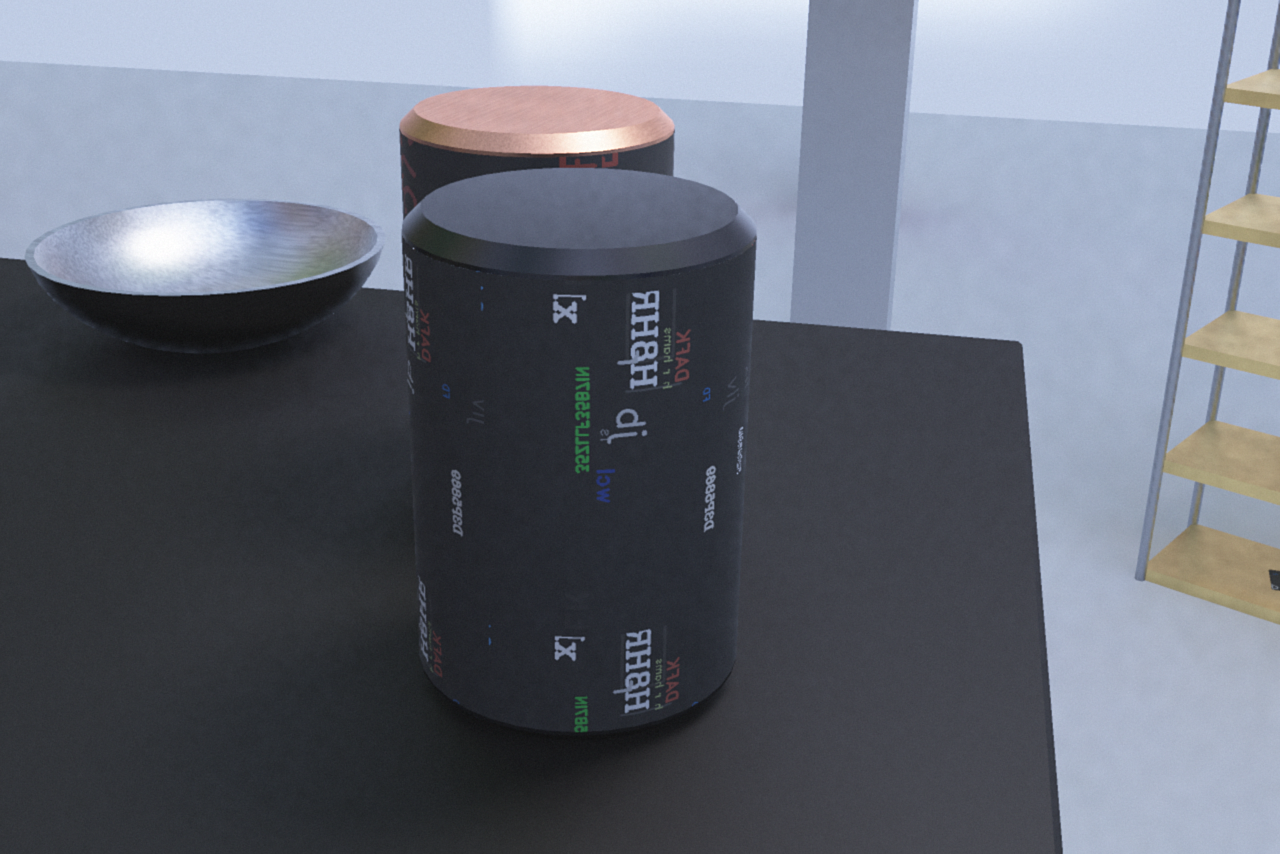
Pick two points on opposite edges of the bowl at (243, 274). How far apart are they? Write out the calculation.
Actual size ≈ 11.2 cm
Edges: (38, 281), (371, 271)
Size in the image = √((371 - 38)² + (281 - 271)²) = 333 px
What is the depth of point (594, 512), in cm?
30.6
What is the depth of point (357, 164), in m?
3.897
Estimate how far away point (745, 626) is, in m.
0.378
